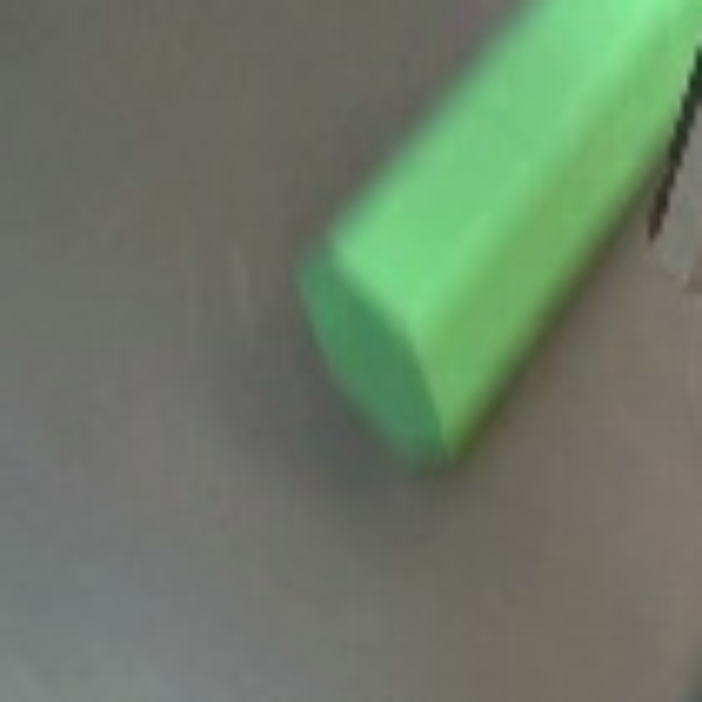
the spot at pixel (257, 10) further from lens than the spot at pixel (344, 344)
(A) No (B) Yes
(B)
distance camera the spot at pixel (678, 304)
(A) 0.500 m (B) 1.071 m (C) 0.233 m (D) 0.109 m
(C)
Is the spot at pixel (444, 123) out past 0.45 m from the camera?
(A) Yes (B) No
(B)
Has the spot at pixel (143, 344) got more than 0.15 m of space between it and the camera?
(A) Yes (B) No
(A)
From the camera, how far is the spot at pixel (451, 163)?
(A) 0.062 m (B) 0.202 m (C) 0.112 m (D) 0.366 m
(B)
